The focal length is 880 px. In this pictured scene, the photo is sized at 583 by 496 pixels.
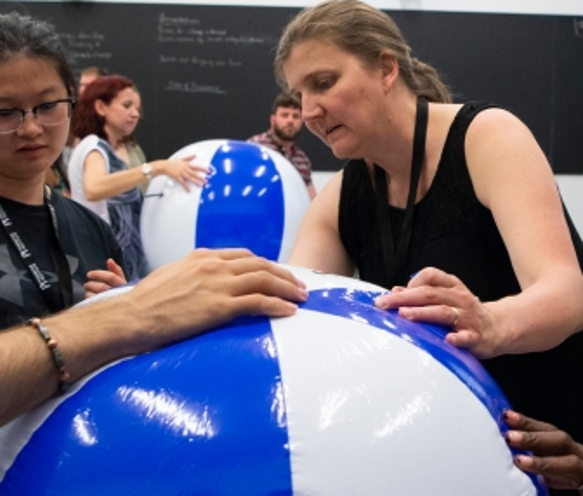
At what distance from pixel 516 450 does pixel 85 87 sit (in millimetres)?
3819

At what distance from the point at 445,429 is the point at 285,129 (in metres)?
5.68

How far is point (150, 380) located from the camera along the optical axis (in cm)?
87

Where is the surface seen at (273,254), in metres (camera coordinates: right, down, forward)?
(-0.08, 0.03, 3.78)

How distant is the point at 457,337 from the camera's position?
1043mm

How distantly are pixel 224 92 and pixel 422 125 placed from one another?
7.36 m

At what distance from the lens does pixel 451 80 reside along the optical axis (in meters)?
8.87

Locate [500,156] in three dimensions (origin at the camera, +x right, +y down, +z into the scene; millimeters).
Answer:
(351, -153, 1454)

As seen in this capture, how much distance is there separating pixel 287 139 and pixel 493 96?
3.22m

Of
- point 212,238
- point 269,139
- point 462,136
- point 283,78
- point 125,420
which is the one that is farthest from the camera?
point 269,139

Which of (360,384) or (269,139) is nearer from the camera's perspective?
(360,384)

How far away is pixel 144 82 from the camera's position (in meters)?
8.68

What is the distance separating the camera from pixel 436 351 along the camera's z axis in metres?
0.96

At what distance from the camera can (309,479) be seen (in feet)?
2.59

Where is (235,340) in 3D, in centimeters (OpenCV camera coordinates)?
(-6, 9, 90)

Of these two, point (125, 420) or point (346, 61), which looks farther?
point (346, 61)

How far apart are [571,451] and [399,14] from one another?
8279 mm

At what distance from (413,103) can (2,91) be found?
29.6 inches

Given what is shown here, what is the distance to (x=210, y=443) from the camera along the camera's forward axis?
803 mm

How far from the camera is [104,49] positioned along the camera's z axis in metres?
8.60

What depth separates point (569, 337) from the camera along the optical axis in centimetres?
147

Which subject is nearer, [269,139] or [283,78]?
[283,78]

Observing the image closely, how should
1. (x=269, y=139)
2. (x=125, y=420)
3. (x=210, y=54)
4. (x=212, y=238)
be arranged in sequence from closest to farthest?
(x=125, y=420), (x=212, y=238), (x=269, y=139), (x=210, y=54)
